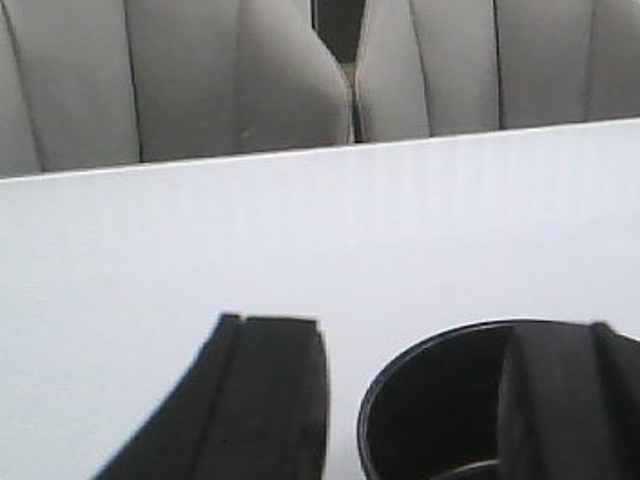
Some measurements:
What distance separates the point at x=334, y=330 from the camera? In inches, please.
24
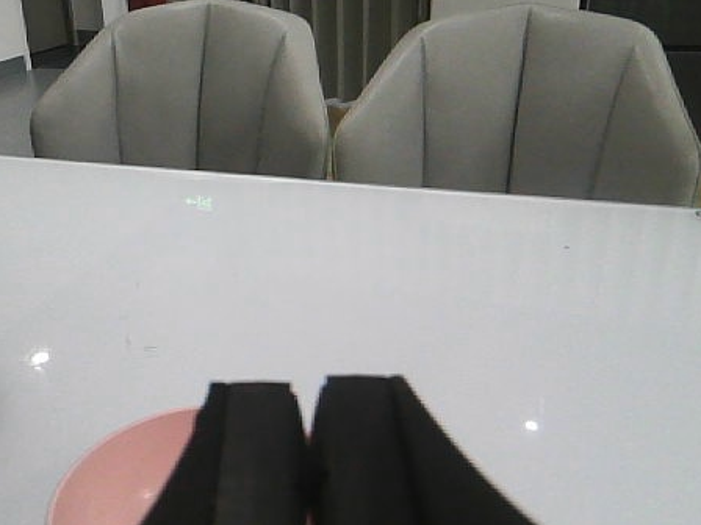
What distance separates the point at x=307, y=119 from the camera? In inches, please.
44
